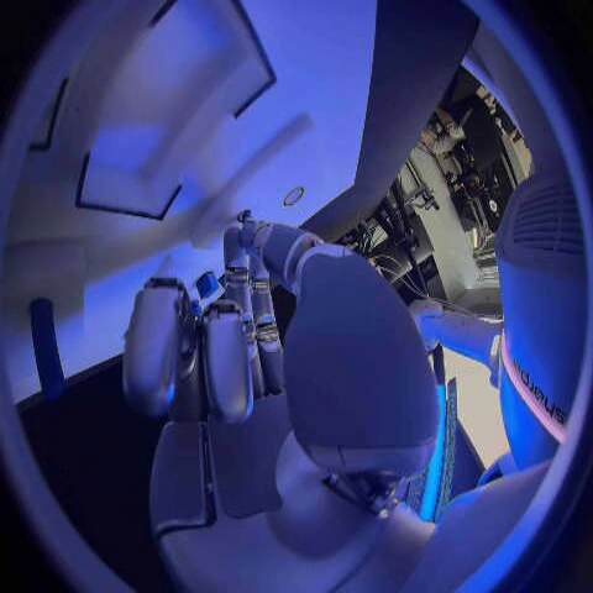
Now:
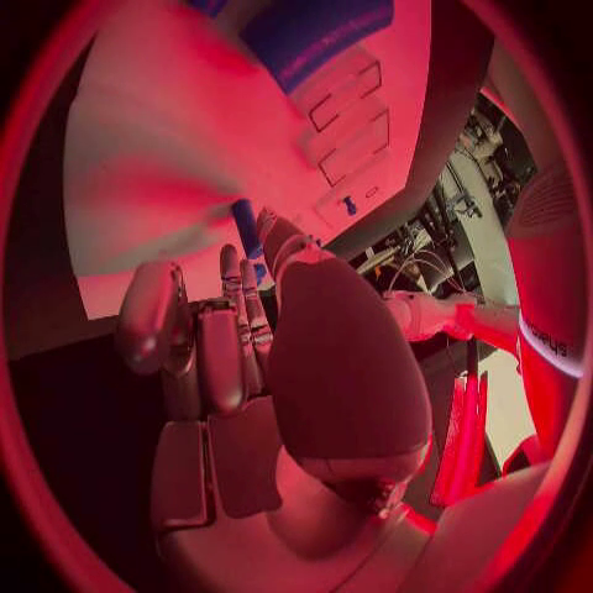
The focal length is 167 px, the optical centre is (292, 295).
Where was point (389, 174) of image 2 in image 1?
[324, 165]
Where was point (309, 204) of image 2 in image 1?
[173, 240]
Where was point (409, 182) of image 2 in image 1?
[359, 180]
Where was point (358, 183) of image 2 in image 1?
[260, 186]
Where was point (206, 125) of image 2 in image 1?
out of view
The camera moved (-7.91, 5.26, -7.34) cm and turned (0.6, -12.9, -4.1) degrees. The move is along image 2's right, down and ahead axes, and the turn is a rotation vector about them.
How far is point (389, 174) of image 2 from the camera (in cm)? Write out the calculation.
Match in image 1: (324, 165)
Lens distortion: too large to triangulate
Depth by eye ≈ 20.2 cm
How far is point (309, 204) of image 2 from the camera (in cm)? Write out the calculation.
Match in image 1: (173, 240)
Lens distortion: too large to triangulate
Depth by eye ≈ 19.0 cm
